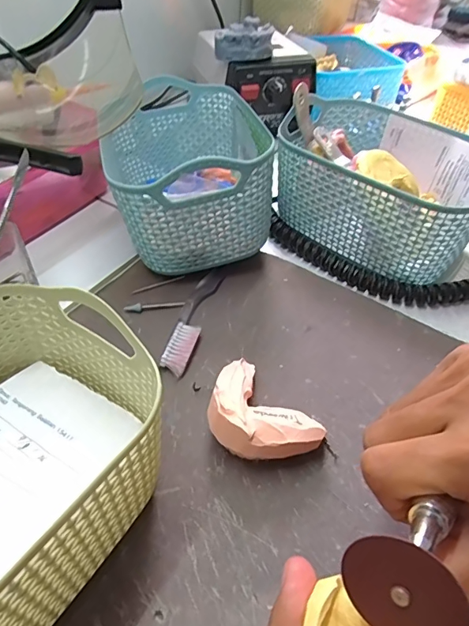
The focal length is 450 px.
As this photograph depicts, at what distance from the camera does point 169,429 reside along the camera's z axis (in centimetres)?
25.8

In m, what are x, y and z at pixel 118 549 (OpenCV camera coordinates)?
(-0.056, 0.113, 0.214)

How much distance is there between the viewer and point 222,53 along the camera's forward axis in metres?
0.451

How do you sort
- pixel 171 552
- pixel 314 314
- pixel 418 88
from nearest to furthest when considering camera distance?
pixel 171 552, pixel 314 314, pixel 418 88

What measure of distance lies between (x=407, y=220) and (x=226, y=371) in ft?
0.537

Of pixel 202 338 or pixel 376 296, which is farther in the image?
pixel 376 296

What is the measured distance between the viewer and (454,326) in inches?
12.89

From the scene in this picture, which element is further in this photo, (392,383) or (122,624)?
(392,383)

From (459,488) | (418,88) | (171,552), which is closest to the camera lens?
(459,488)

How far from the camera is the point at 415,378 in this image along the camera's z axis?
0.288 m

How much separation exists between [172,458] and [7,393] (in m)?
0.093

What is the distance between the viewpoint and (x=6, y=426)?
8.36 inches

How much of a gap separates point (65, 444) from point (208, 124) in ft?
1.045

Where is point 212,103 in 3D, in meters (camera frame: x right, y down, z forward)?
(-0.020, -0.188, 0.400)

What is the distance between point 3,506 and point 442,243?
0.298 metres

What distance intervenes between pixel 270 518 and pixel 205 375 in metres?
0.095

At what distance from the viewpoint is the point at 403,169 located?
1.161 ft

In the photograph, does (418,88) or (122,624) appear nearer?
(122,624)

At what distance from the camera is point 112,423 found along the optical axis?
22.5 centimetres

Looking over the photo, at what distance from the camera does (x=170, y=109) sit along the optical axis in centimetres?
40.5

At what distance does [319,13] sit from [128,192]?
0.490m

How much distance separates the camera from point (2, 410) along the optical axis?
21.9cm

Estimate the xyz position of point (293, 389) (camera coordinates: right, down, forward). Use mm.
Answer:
(37, 48, 281)
